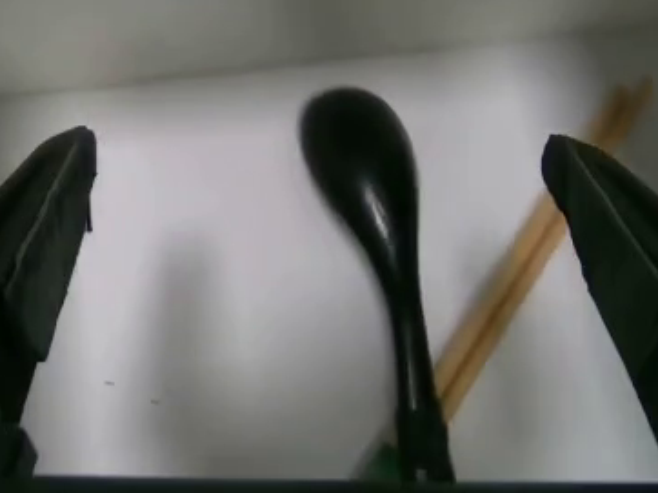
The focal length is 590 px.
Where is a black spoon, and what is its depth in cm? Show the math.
Pixel: (357, 144)
Edge pixels: (339, 89), (448, 451)
Apparent span = sqrt((448 - 339)**2 + (451 - 89)**2) = 378 px
Actual span ~ 12.2 cm
Distance from the camera = focal length * actual span / apparent span = 590 * 12.2 / 378 = 19.0 cm
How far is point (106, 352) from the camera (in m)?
0.197
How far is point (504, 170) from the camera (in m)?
0.215
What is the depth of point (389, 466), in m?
0.188
